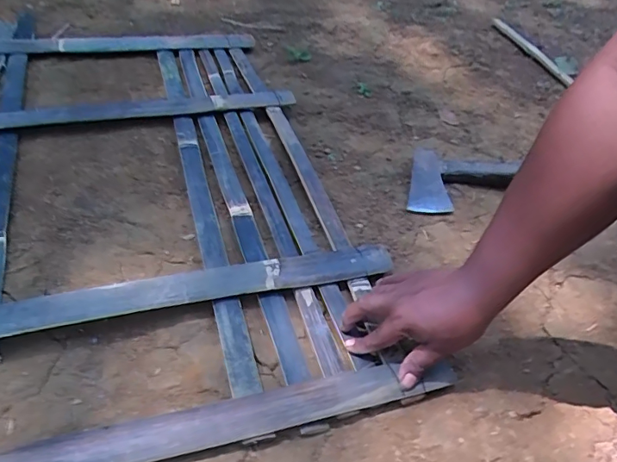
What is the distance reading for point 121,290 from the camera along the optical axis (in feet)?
1.787

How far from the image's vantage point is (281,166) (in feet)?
2.585

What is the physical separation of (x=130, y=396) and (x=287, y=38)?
88.6 cm

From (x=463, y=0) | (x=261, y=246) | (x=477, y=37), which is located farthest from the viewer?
(x=463, y=0)

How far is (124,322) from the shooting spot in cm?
55.3

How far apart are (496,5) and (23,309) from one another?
1.364 m

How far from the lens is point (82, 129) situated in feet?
2.586

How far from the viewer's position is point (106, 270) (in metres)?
0.606

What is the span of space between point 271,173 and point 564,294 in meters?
0.440

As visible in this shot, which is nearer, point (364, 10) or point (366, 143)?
point (366, 143)

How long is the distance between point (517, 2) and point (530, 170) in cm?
120.2

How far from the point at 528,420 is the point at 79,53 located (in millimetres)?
966

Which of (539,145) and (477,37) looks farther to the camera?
(477,37)

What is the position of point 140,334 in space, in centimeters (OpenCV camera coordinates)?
(-18.9, 11.7, 55.3)

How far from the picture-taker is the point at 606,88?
1.133ft

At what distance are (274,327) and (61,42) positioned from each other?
0.762 meters

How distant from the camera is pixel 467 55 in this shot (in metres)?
1.089

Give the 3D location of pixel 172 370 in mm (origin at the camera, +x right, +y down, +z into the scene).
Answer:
(-144, 148, 523)

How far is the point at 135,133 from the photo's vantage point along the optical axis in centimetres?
80.2

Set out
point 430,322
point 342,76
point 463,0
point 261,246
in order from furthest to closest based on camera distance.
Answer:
point 463,0 → point 342,76 → point 261,246 → point 430,322

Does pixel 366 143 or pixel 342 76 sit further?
pixel 342 76

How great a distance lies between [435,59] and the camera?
1078 mm

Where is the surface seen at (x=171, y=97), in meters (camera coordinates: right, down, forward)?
(-0.239, -0.231, 0.856)
